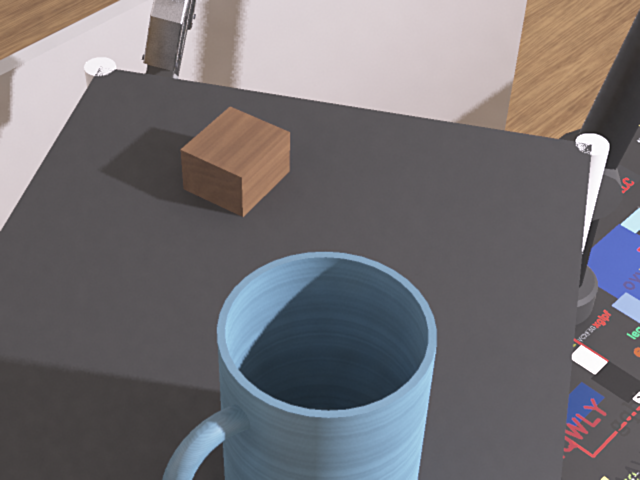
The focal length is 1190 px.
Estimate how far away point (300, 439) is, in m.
0.420
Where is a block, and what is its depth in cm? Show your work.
Location: (235, 161)
Edges: (192, 140), (279, 180)
Size in the image = sqrt((279 - 192)**2 + (180 - 140)**2) = 96 px
True size ~ 5.2 cm
Distance = focal length * true size / size in the image = 1190 * 5.2 / 96 = 64.5 cm
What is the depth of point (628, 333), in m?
1.139
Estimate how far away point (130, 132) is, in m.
0.671
